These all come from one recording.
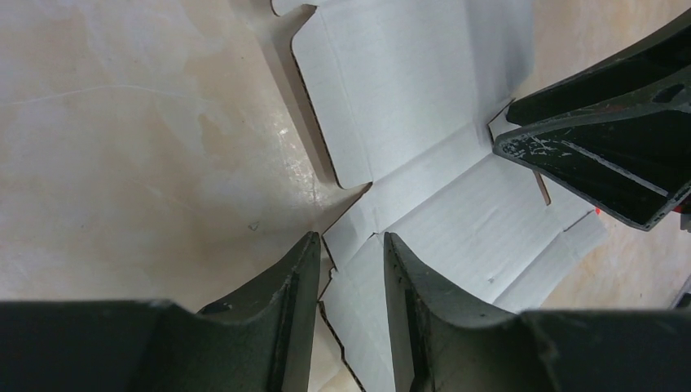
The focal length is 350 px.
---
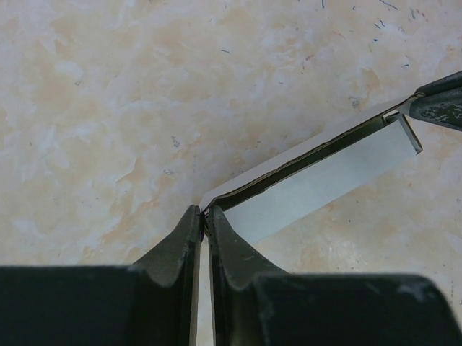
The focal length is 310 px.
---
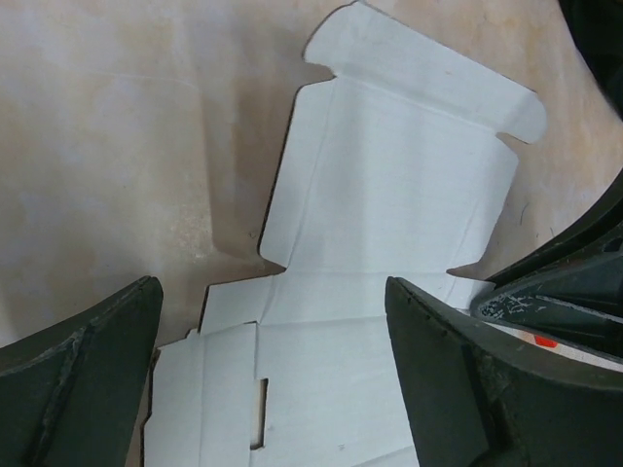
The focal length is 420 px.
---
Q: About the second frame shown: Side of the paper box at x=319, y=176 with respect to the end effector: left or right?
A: right
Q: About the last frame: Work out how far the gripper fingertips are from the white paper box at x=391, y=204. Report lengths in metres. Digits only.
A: 0.092
